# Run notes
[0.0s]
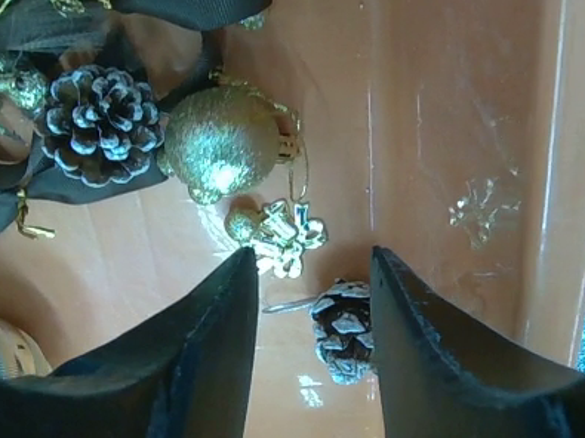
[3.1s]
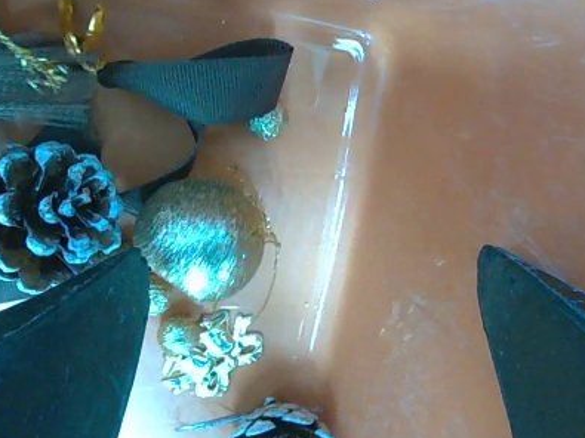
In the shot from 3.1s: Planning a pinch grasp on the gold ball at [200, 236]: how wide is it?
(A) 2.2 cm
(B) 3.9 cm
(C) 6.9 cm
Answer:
(B)
